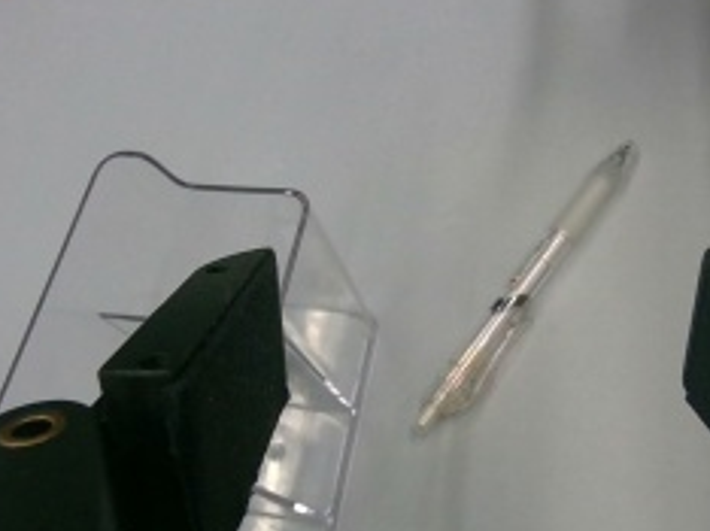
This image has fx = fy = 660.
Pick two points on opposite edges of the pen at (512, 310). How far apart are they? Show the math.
True size ≈ 15.0 cm
Opposite edges: (430, 430), (629, 143)
Apparent size = √((629 - 430)² + (430 - 143)²) = 349 px
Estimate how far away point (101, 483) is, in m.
0.06
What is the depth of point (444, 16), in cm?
33.2
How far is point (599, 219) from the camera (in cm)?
27.4
